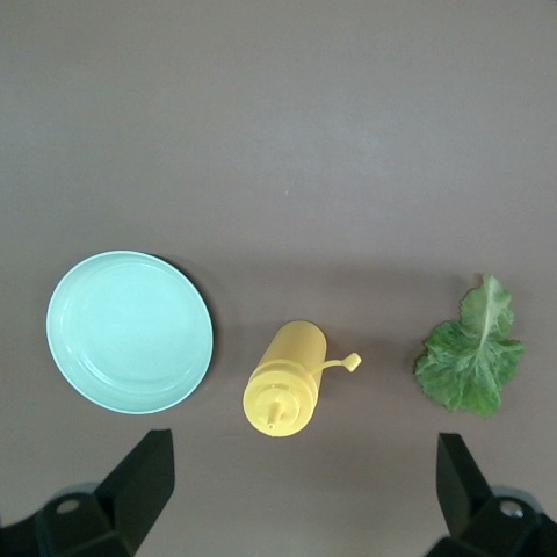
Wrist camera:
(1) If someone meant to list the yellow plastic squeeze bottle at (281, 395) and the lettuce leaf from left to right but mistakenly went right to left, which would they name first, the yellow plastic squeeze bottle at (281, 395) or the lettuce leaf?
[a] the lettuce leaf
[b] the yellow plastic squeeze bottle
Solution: a
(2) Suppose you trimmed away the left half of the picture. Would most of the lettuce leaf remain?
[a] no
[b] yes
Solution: b
